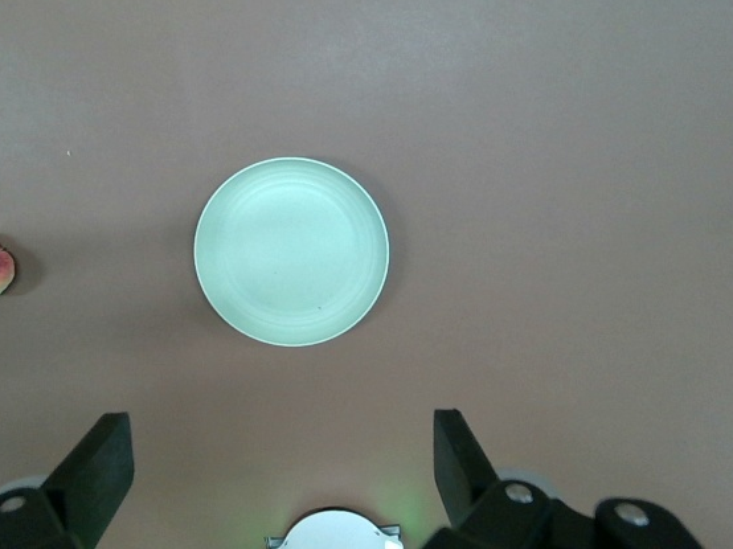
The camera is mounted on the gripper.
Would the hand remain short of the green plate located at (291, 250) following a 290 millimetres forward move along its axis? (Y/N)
Y
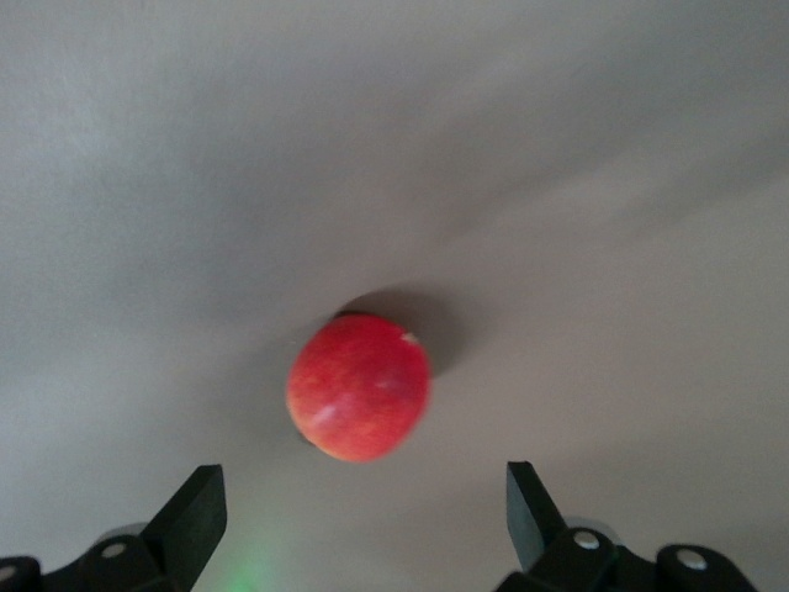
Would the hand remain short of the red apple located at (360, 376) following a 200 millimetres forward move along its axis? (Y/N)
N
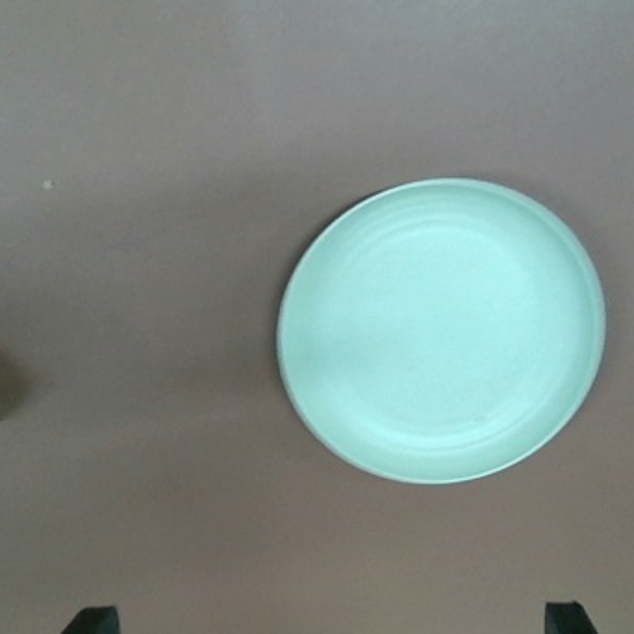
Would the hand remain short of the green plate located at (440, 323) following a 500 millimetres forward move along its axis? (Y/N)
N
